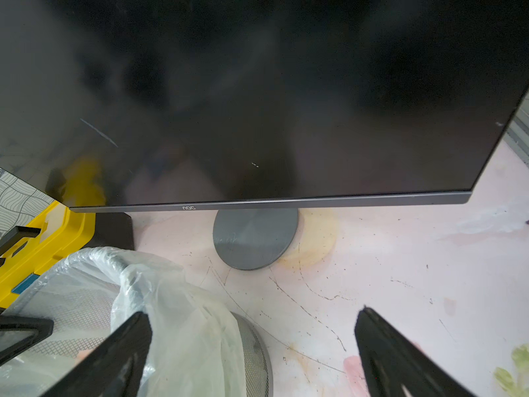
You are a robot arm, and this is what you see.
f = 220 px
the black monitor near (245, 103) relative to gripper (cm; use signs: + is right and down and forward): -0.5, -7.1, +11.3
